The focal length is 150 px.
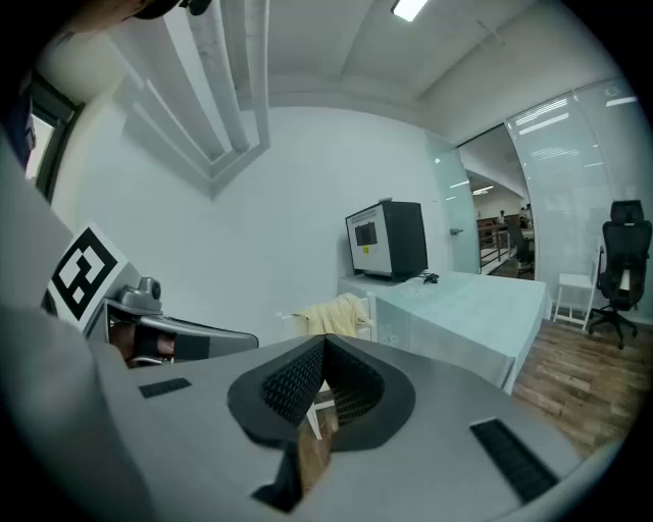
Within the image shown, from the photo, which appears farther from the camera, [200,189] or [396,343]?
[200,189]

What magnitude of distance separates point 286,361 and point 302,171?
1401 mm

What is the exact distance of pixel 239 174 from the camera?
3.532ft

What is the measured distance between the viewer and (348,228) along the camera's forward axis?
45.65 inches

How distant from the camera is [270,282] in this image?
1174 mm

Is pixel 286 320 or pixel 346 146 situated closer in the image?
pixel 286 320

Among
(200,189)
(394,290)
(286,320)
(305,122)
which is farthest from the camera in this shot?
(305,122)

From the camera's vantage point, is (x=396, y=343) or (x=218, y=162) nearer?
(x=396, y=343)

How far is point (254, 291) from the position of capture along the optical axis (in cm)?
114.1

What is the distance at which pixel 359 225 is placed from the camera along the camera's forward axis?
1.026 m

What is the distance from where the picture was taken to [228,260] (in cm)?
108.3

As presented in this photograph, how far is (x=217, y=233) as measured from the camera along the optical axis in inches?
41.57

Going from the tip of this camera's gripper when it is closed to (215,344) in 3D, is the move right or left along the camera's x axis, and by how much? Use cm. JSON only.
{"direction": "left", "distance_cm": 7.9}

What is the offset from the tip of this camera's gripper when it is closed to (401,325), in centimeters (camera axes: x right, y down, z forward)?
(32.0, 21.7, 46.5)

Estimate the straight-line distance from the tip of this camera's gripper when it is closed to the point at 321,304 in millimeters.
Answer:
411

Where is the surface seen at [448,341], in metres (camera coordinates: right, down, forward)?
(0.363, 0.238, 0.353)

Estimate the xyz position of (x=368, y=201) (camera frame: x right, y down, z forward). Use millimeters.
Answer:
(401, -552, 1352)

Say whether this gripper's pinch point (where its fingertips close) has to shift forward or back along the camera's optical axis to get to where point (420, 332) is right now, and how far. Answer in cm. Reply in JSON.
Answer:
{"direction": "forward", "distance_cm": 35.8}

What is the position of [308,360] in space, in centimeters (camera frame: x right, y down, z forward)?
(-1.0, 6.0, 8.2)

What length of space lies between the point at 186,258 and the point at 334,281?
1.060m

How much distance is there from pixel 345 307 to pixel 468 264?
7.433 feet

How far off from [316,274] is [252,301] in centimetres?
56.2

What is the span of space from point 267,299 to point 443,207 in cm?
218.0

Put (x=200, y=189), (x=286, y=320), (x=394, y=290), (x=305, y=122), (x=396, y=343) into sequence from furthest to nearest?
1. (x=305, y=122)
2. (x=200, y=189)
3. (x=394, y=290)
4. (x=396, y=343)
5. (x=286, y=320)

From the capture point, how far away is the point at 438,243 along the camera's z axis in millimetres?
1525

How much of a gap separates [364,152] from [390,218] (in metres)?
1.001

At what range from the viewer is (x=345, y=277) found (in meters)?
1.285
